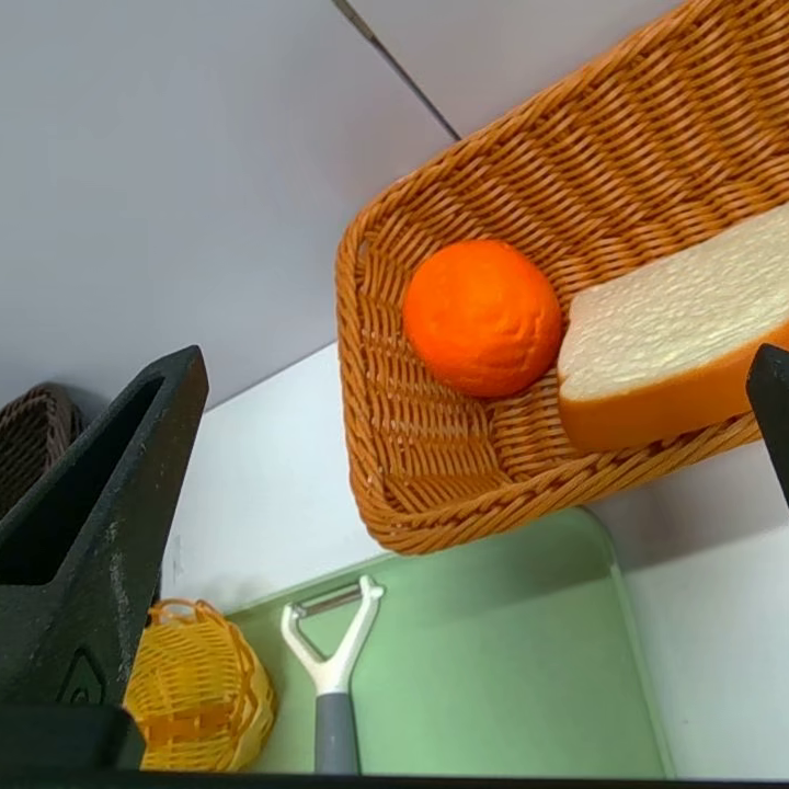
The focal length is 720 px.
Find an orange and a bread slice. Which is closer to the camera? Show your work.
Orange: at (482, 316), depth ≈ 32.2 cm
Bread slice: at (673, 324), depth ≈ 25.8 cm
Comparison: 25.8 < 32.2
Closer: bread slice
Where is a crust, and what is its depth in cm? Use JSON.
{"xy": [639, 418], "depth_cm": 23.7}
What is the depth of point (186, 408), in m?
0.116
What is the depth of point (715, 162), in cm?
34.6
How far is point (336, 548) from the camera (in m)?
0.430
